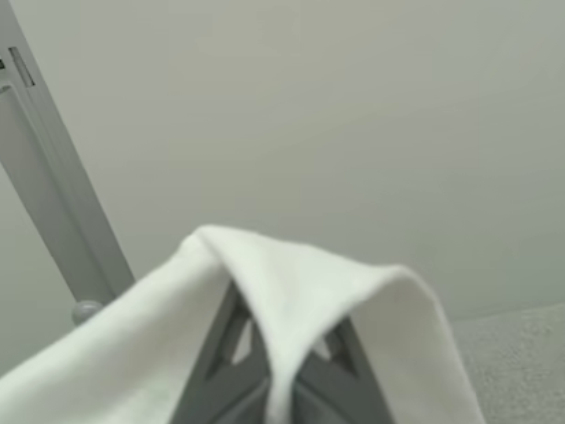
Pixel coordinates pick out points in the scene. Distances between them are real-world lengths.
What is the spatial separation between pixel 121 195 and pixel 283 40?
212mm

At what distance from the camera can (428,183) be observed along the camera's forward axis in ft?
1.976

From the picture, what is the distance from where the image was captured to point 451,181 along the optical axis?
59.9 centimetres

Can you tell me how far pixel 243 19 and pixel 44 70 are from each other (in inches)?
7.02

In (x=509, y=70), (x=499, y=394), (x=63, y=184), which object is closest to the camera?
(x=499, y=394)

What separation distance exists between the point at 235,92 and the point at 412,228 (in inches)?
8.06

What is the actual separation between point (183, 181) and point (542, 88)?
31.5 centimetres

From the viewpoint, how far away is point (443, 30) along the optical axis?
0.535m

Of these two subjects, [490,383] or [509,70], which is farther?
[509,70]

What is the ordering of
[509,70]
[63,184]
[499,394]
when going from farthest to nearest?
1. [63,184]
2. [509,70]
3. [499,394]

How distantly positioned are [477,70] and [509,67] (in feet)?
0.080

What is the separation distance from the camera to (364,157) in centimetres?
59.4

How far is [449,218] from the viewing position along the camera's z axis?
61.9cm

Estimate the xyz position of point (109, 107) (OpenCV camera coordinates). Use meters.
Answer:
(-0.150, -0.091, 0.586)

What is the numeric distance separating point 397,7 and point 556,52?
0.131 metres

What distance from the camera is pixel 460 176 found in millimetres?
598

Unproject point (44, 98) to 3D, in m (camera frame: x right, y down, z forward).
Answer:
(-0.207, -0.099, 0.585)

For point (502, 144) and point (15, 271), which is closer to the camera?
point (502, 144)

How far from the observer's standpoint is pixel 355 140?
0.586 metres

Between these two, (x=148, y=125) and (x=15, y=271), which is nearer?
(x=148, y=125)

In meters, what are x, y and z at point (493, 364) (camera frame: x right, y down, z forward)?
(0.101, 0.073, 0.325)

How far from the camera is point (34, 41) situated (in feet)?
1.836

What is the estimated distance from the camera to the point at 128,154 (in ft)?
1.995
